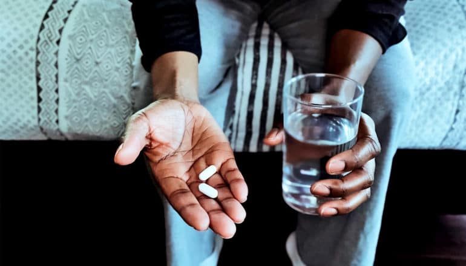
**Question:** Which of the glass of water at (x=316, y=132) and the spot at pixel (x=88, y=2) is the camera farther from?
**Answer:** spot at pixel (x=88, y=2)

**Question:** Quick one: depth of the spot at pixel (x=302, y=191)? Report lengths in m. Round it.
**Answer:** 0.70

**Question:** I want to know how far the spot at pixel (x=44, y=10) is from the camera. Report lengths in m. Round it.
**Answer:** 0.78

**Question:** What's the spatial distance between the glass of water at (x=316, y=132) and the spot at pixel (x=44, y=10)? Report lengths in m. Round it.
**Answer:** 0.32

